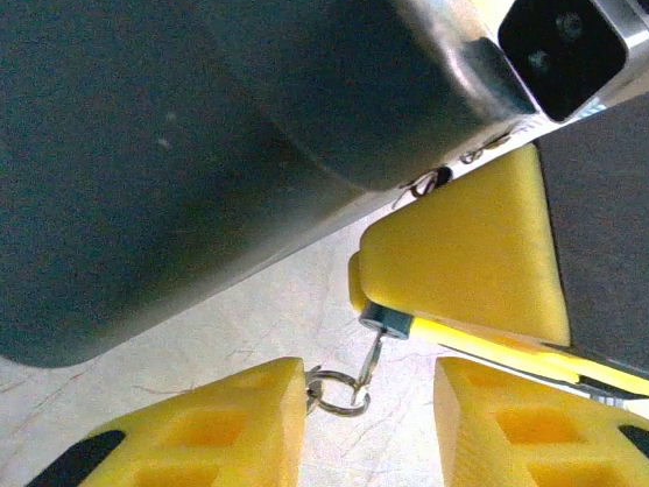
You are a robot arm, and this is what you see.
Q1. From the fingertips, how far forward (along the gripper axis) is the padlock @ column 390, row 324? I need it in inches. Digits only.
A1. 0.2

